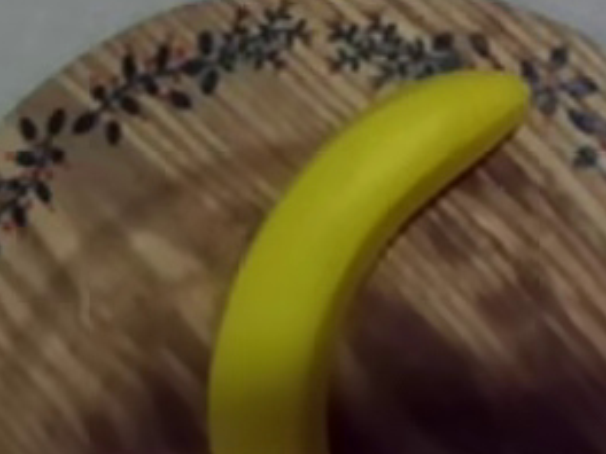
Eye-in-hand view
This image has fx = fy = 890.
How far away from the viewer does the spot at [526, 221] sit, in cm? Round it. Say it as you would aloud.
=> twenty-six centimetres
The spot at [496, 81] — depth, in cm? Round it. Say it as you would aloud.
=> twenty-six centimetres
Work out how far the spot at [434, 170] is from the camera's viewpoint. (in cm) Round it. Say it as you would aloud.
=> twenty-five centimetres
Which is the closer of the two, the spot at [306, 303] or the spot at [12, 347]?
=> the spot at [306, 303]
Give me the depth of the spot at [345, 147]. (in cm) Round it. Say it as you would aloud.
=> twenty-five centimetres
Estimate the true distance between the spot at [526, 221] and the spot at [5, 221]. (in cm) Round it. Say it as you would aloud.
=> seventeen centimetres
Work out how far the spot at [5, 221] is from the camera's viewpoint. (in cm) Round it. Say it as you would aloud.
=> twenty-nine centimetres
How far is it from the spot at [345, 147] over to the spot at [12, 347], in cm? Round it. Say it as you would aloud.
=> thirteen centimetres
